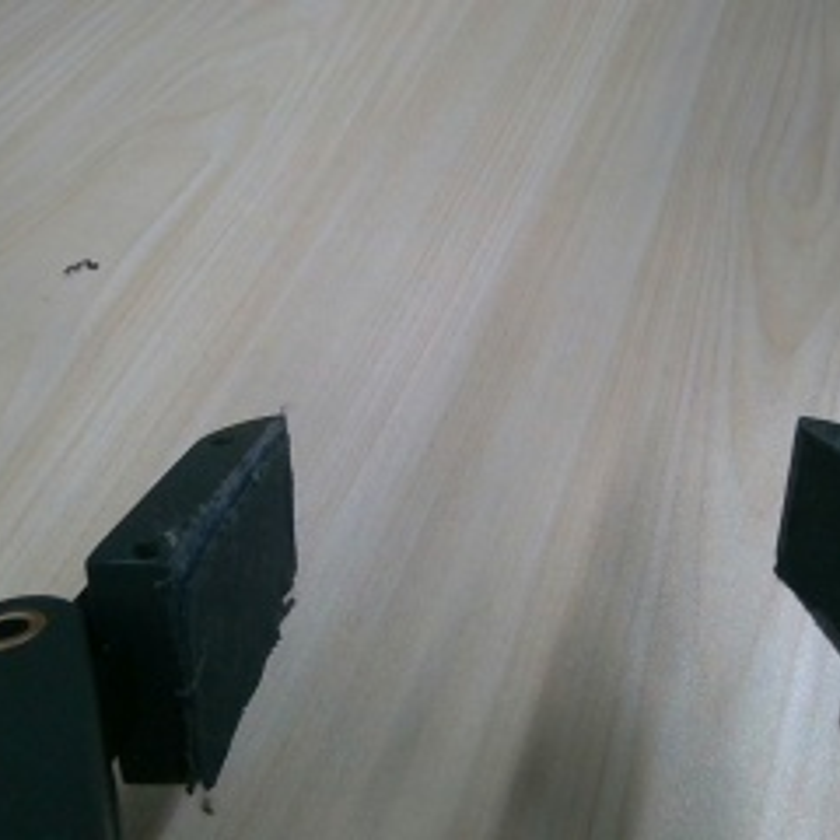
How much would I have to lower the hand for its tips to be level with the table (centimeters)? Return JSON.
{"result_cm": 4.1}
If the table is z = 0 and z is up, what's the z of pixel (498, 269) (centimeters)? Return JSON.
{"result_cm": 0.0}
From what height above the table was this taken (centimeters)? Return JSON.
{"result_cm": 14.2}
